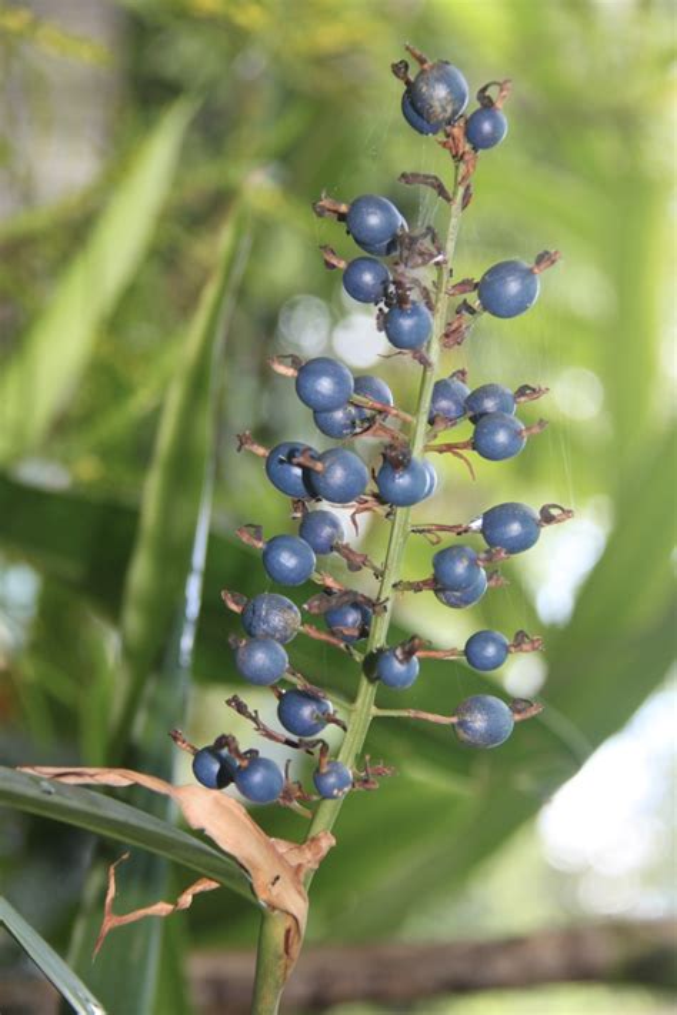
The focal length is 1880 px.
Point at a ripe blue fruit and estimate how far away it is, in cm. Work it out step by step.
Position in the image: (483, 721)
Endpoints: (457, 718), (513, 723)
Size in the image = √((513 − 457)² + (723 − 718)²) = 56 px
Actual size ≈ 1.1 cm
Depth = focal length × actual size / size in the image = 1880 × 1.1 / 56 = 36.9 cm
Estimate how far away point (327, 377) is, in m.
0.356
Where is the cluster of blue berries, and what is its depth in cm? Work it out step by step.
Position in the image: (389, 476)
Endpoints: (320, 795), (457, 70)
Size in the image = √((457 − 320)² + (795 − 70)²) = 738 px
Actual size ≈ 14.3 cm
Depth = focal length × actual size / size in the image = 1880 × 14.3 / 738 = 36.4 cm
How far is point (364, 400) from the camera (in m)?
0.367
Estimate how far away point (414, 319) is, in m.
0.356
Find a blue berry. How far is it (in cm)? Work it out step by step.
Position in the image: (439, 93)
Endpoints: (433, 123), (446, 60)
Size in the image = √((446 − 433)² + (123 − 60)²) = 64 px
Actual size ≈ 1.2 cm
Depth = focal length × actual size / size in the image = 1880 × 1.2 / 64 = 35.2 cm
